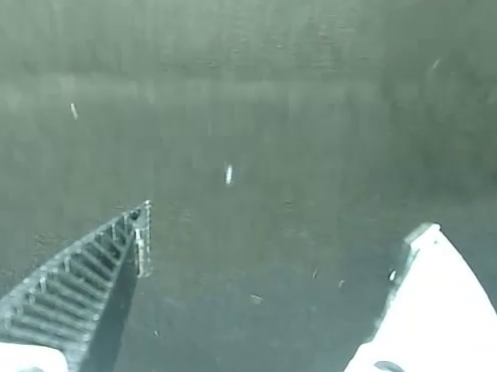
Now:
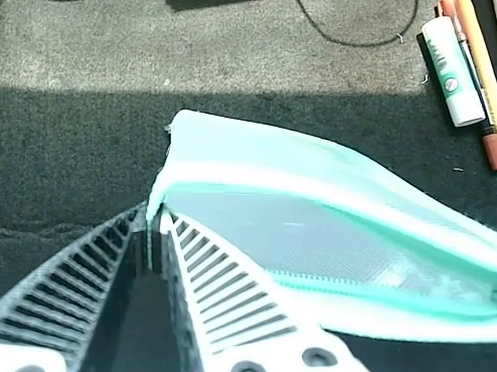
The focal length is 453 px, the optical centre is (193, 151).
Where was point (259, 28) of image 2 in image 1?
out of view
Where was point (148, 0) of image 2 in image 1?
out of view
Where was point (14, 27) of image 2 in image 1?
out of view
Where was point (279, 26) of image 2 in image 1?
out of view
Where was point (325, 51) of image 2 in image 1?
out of view
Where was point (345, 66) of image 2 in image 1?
out of view
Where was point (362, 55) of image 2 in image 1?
out of view
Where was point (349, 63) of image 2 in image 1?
out of view
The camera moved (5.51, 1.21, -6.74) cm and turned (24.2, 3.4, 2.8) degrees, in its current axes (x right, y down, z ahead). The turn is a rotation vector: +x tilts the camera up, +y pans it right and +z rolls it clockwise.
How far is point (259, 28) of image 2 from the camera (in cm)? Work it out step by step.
Same point in image 1: out of view, so can't triangulate
Depth by eye ≈ 32.6 cm
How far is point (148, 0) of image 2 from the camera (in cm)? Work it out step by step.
Same point in image 1: out of view, so can't triangulate
Depth by eye ≈ 33.7 cm
